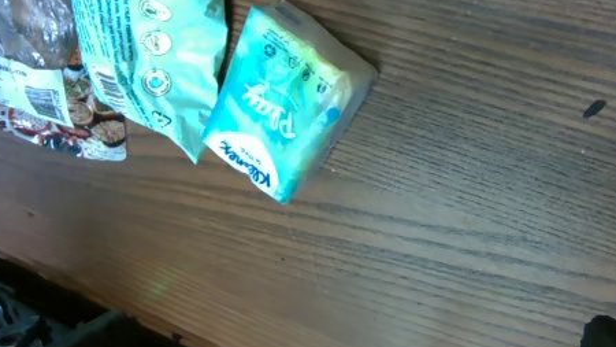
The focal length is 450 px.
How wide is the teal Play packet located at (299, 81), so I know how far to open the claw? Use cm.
5.2
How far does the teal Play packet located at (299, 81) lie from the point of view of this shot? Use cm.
17.2
